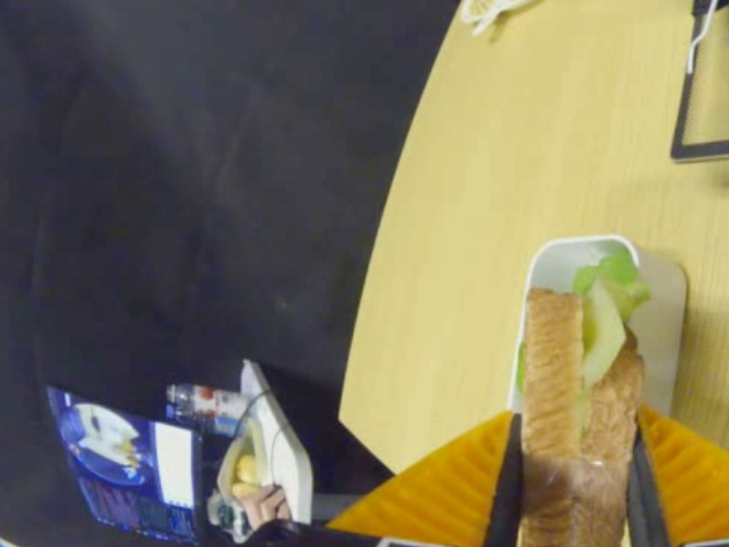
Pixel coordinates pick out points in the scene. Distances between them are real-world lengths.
line length point (x=307, y=71) to point (x=399, y=537) ... 83.6cm.
depth to point (x=397, y=522) ... 8.6cm.
real distance point (x=672, y=96) to point (x=601, y=23) ... 14.3cm.
